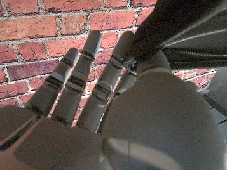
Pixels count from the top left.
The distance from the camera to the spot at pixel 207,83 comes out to 1156 mm.
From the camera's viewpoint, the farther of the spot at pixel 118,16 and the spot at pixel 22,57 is the spot at pixel 118,16.
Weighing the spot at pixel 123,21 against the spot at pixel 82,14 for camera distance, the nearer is the spot at pixel 82,14.
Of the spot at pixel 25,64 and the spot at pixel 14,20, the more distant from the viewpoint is the spot at pixel 25,64.
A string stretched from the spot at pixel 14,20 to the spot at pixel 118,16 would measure 342 mm.
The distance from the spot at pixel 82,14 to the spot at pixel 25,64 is 260 mm.
